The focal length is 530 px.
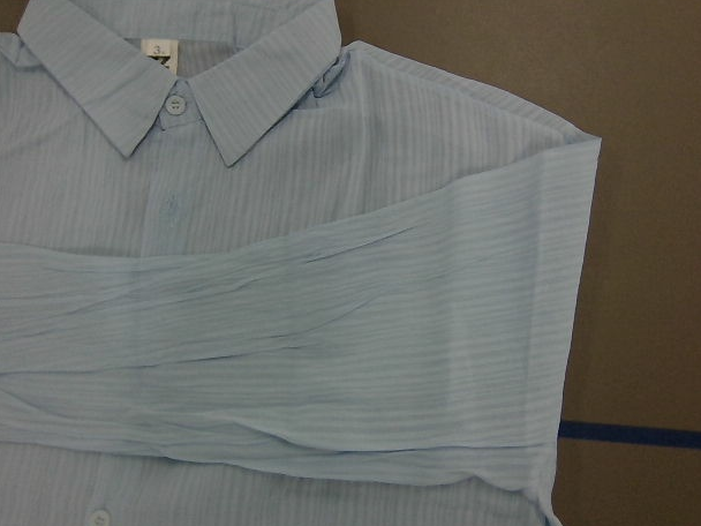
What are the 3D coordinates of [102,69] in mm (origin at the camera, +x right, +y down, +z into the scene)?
(-163, -127, 347)

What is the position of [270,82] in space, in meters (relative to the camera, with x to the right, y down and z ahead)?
(-0.051, -0.115, 0.340)

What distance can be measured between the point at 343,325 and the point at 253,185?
10.5 cm

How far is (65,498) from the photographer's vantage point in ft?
1.01

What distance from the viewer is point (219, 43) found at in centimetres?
34.8

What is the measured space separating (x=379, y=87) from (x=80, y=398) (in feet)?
0.87

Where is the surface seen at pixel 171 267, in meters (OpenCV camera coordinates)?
(-0.111, 0.002, 0.328)

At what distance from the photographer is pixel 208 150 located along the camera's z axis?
0.34 metres

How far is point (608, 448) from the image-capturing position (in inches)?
12.04

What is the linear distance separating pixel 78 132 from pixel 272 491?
0.26 meters

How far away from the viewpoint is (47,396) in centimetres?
31.8

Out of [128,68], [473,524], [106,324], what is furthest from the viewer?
[128,68]

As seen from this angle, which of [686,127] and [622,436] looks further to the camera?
[686,127]

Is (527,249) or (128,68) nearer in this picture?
(527,249)

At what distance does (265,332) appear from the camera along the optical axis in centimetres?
32.0

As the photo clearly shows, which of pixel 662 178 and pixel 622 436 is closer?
pixel 622 436

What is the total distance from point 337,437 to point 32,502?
18.2cm

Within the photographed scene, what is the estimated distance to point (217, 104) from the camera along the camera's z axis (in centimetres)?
34.1

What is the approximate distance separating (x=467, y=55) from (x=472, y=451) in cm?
24.2

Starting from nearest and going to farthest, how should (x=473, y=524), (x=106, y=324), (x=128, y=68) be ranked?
(x=473, y=524) → (x=106, y=324) → (x=128, y=68)

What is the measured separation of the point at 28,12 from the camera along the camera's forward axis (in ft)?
1.16

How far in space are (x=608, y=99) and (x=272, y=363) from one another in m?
0.26

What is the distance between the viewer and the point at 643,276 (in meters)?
0.32
